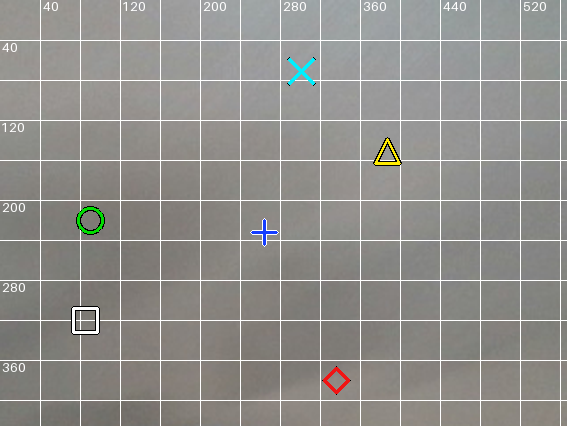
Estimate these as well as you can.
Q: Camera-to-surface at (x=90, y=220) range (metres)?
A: ~0.192 m
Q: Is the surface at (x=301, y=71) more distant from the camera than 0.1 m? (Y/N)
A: Y
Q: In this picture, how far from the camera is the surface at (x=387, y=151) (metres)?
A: ~0.200 m
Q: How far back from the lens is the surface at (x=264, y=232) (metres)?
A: ~0.200 m
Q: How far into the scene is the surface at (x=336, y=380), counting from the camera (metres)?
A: ~0.211 m
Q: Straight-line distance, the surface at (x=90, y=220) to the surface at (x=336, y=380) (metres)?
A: ~0.089 m
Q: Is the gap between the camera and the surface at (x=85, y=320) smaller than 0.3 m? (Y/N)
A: Y
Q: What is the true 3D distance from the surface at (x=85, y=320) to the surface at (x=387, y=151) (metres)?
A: ~0.101 m
